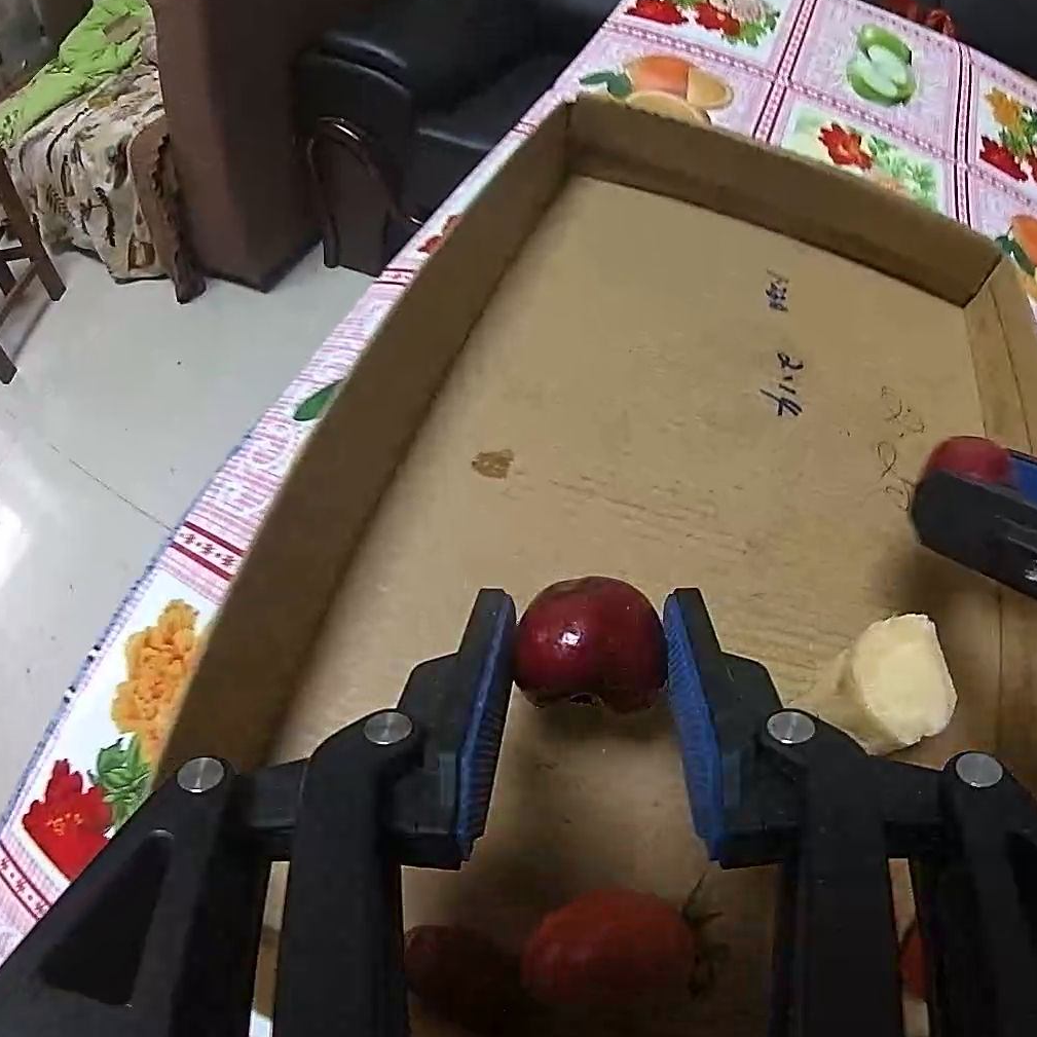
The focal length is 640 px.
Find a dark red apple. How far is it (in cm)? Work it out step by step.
Location: (587, 640)
Endpoints: (588, 701), (595, 577)
Size in the image = sqrt((595 - 588)^2 + (701 - 577)^2) = 124 px
Physical size: about 2.3 cm
Distance = focal length * physical size / size in the image = 640 * 2.3 / 124 = 11.9 cm
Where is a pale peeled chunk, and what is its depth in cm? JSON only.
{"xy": [889, 692], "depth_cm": 12.5}
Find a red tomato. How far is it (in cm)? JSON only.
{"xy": [616, 947], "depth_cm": 8.9}
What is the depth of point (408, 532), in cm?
16.3
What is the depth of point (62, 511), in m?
0.945
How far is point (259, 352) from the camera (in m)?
1.192
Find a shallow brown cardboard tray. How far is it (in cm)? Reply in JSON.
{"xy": [593, 385], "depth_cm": 19.8}
